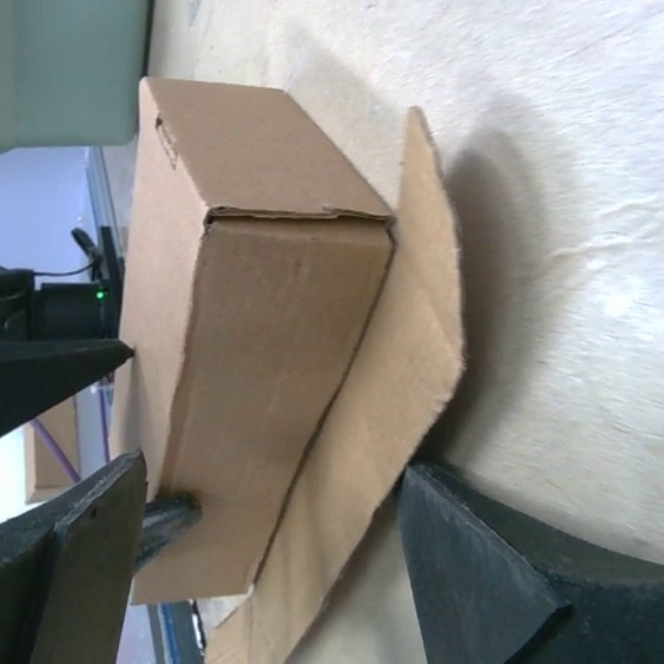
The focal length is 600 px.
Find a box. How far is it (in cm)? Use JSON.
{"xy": [260, 245], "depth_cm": 13.7}
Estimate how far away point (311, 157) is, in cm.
16.6
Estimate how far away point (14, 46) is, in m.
0.380
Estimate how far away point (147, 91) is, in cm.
18.9
